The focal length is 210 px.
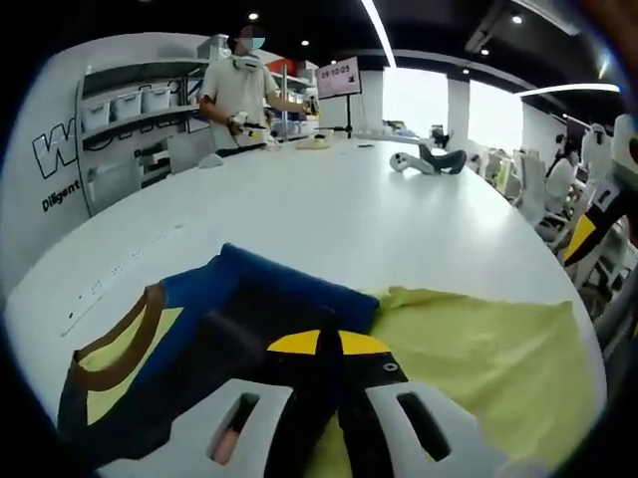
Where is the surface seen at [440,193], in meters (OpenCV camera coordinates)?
(0.240, -0.093, 0.384)

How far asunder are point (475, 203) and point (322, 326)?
39.8cm

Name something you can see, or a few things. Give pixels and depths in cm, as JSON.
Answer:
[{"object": "shirt", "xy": [239, 299], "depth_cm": 14.6}]

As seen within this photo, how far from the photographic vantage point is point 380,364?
6.9 centimetres

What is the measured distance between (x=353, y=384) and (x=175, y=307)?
6.01 inches

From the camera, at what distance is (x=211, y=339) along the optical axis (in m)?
0.114

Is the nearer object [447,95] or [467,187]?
[467,187]

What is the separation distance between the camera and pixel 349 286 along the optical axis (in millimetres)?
170

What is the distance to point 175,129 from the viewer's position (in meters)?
1.882

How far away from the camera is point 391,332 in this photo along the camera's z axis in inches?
5.01

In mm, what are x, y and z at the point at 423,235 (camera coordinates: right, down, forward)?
(121, -4, 239)

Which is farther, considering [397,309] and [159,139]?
[159,139]

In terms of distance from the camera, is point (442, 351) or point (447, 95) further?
point (447, 95)

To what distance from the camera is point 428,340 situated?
0.387ft

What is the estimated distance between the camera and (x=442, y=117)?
406.7 centimetres

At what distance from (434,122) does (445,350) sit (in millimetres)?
5751

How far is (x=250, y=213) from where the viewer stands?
0.303m

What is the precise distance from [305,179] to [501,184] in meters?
4.510
